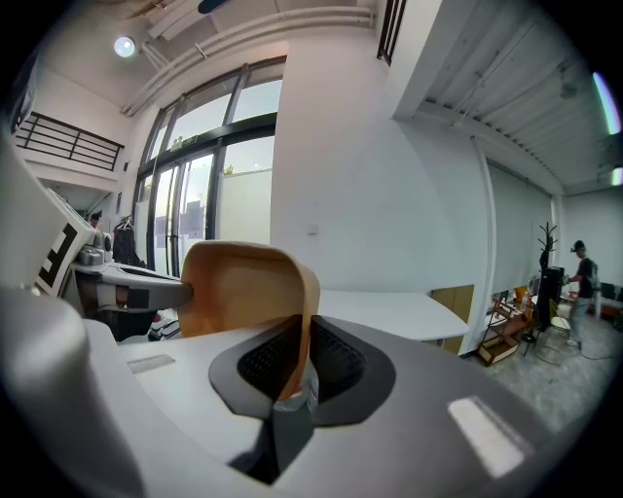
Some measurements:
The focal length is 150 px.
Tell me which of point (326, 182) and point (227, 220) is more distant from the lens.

Point (227, 220).

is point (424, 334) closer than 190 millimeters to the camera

Nope.

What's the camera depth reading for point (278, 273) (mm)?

142 millimeters.

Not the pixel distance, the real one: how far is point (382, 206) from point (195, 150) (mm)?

2639 millimeters.

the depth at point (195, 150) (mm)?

1642 millimeters.

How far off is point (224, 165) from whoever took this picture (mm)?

1665 millimeters.

